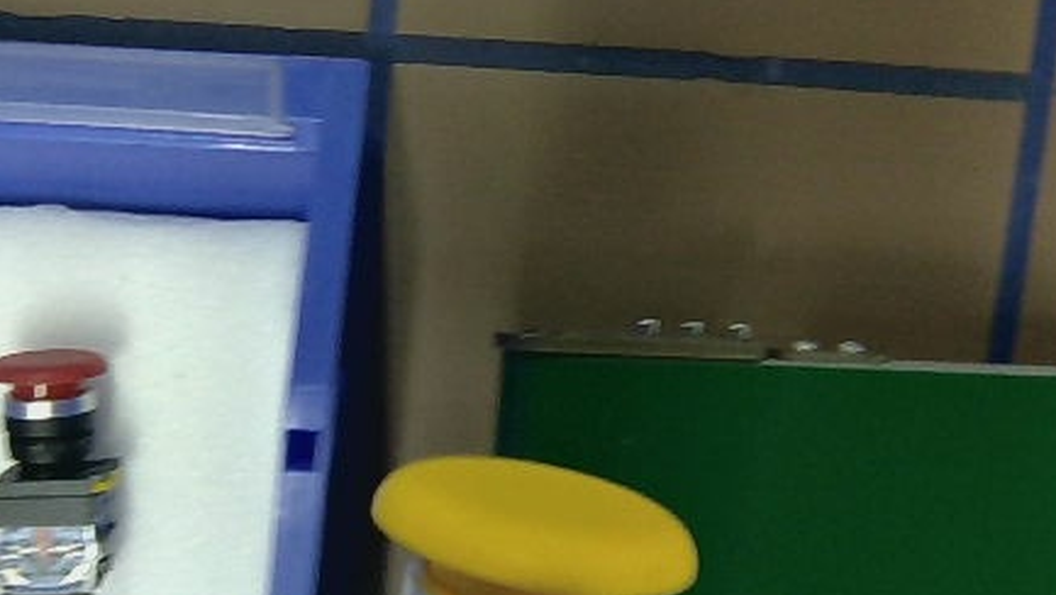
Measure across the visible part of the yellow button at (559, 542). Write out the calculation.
Real span ≈ 4.2 cm
Opposite edges: (374, 515), (695, 562)
Apparent span = sqrt((695 - 374)^2 + (562 - 515)^2) = 324 px
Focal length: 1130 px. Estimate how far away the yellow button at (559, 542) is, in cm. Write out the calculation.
Depth = focal length * real span / apparent span = 1130 * 4.2 / 324 = 14.6 cm
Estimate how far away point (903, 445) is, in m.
0.35
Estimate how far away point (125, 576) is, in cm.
39.4
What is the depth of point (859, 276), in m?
0.42
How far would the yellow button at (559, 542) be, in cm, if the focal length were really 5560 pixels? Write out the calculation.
Depth = focal length * real span / apparent span = 5560 * 4.2 / 324 = 72.1 cm
